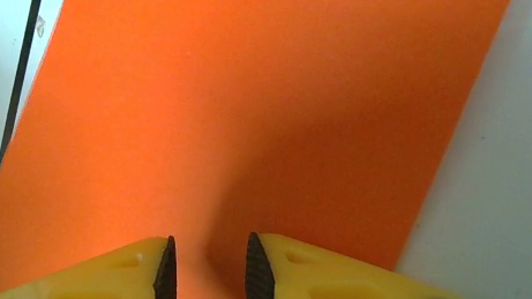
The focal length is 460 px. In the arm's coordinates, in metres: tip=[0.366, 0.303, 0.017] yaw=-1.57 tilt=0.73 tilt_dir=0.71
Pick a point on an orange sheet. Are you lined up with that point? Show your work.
Orange sheet: at (275, 31)
Spot straight below the gripper: (224, 253)
Error right in the picture ≈ 0.013 m
Error up in the picture ≈ 0.046 m
Picture right, in the arm's axes = (cos(yaw), sin(yaw)) = (cos(-1.57), sin(-1.57)) = (0.001, -1.000)
Picture up, in the arm's axes = (-sin(yaw), cos(yaw)) = (1.000, 0.001)
Move = error right × picture right + error up × picture up = 0.013 × (0.001, -1.000) + 0.046 × (1.000, 0.001) = (0.046, -0.013) m
New position = tip + move = (0.366, 0.303) + (0.046, -0.013) = (0.412, 0.290) m
Length of the move = √(0.046² + (-0.013)²) = 0.048 m
Lined up (within 0.02 m)? 0.048 ≥ 0.02, so no
